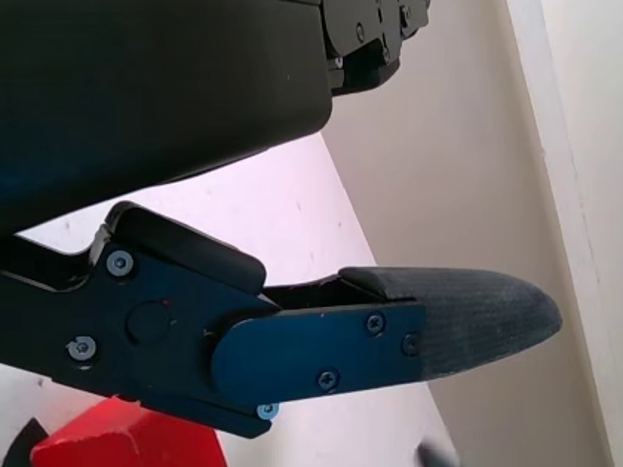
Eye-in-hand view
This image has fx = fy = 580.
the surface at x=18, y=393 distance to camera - 0.150 m
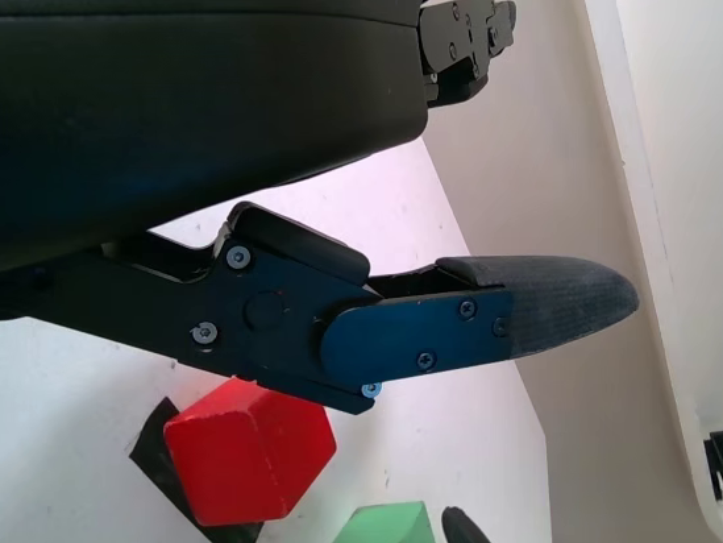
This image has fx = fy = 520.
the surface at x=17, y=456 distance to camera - 0.127 m
